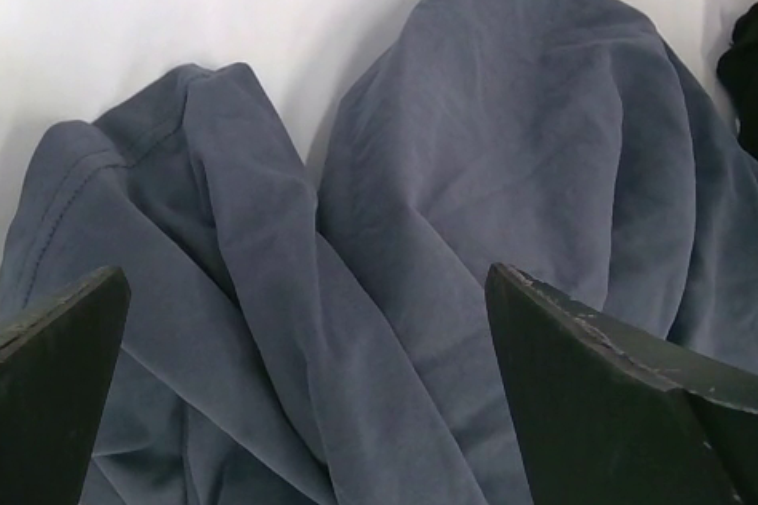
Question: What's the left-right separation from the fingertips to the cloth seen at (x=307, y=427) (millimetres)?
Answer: 1 millimeter right

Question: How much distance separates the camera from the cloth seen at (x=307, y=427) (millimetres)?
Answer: 186 millimeters

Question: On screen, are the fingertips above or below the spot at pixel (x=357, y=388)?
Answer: above

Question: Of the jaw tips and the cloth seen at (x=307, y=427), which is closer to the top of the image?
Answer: the jaw tips

